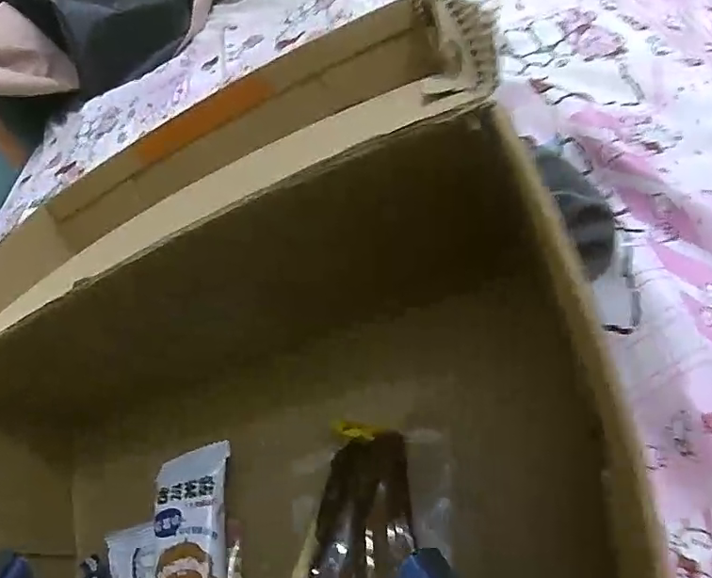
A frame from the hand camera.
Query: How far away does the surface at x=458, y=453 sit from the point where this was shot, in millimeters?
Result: roughly 224mm
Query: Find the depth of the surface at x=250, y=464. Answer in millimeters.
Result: roughly 255mm
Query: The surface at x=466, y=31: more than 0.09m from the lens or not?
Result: yes
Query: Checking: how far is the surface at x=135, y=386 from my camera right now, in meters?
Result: roughly 0.273m
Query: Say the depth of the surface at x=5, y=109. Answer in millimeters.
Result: roughly 799mm
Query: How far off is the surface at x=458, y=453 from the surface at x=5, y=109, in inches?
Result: roughly 35.8in
